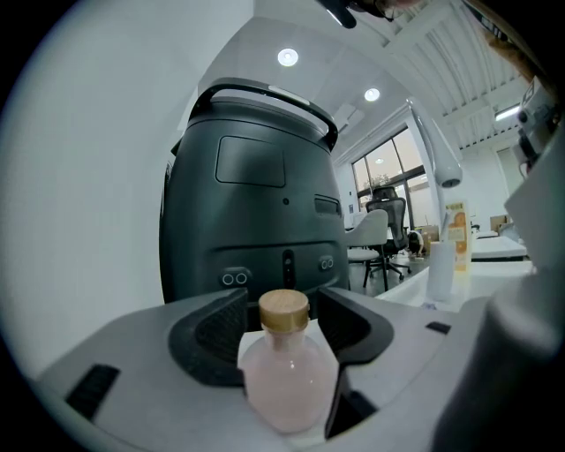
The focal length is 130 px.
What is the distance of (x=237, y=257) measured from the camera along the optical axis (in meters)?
0.234

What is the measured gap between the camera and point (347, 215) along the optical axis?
6.110 meters

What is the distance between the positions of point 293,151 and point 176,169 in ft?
0.952

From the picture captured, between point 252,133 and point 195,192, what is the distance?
7.71 inches

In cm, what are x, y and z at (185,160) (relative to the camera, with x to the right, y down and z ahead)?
(-21.4, -14.4, 23.6)

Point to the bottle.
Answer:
(287, 376)

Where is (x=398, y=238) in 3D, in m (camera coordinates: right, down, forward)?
(1.371, 0.154, 1.301)

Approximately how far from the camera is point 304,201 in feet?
1.045

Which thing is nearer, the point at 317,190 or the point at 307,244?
the point at 307,244

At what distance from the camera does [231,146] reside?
0.855ft

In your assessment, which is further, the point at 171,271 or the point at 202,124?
the point at 202,124

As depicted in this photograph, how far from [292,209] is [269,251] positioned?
0.352ft

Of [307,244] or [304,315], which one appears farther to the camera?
[307,244]

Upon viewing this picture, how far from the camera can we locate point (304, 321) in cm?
7.4

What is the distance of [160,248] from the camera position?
0.209 m

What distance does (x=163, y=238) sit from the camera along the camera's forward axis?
8.33 inches

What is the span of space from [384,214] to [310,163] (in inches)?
35.00

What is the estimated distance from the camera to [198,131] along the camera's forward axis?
0.247 metres
